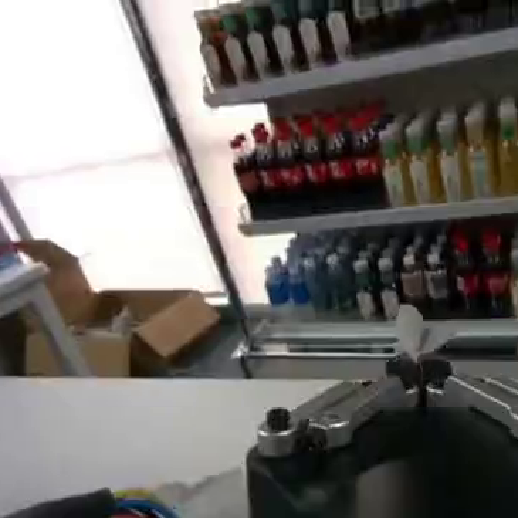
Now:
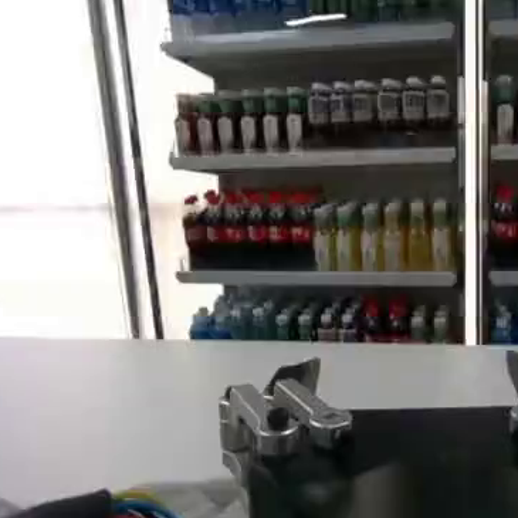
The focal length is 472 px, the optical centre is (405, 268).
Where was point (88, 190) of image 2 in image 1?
[142, 135]
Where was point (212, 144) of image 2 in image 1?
[246, 69]
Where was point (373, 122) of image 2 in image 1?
[440, 4]
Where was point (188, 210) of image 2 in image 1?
[237, 154]
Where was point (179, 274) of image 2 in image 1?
[242, 227]
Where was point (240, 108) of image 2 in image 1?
[270, 16]
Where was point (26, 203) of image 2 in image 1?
[94, 159]
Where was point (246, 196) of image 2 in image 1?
[298, 127]
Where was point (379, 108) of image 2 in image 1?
out of view
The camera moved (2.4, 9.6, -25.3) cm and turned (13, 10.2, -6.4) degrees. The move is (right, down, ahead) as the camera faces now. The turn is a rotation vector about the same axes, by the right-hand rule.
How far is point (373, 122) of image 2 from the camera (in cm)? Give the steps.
In image 1: (440, 4)
Lens distortion: small
Without the rotation = (440, 4) rotated by (-13, -10.2, 6.4) degrees = (377, 131)
Shift in y = 131 - 122 = 9 px, too small to triangulate
Depth ≈ 139.1 cm
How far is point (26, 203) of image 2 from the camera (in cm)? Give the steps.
In image 1: (94, 159)
Lens distortion: too large to triangulate
Depth ≈ 225.6 cm
